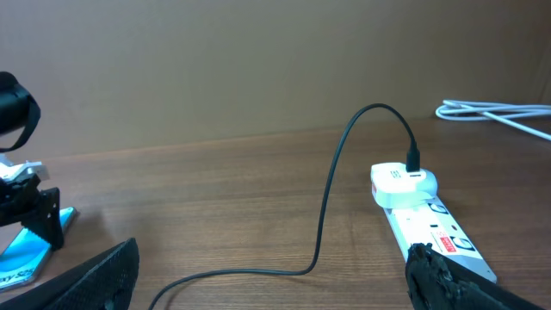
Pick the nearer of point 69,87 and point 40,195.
point 40,195
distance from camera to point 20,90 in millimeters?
340 mm
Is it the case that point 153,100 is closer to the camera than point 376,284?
no
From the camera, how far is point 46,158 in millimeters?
689 mm
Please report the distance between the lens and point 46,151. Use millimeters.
680 mm
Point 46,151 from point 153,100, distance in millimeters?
323 mm
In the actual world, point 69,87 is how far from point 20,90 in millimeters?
299 mm
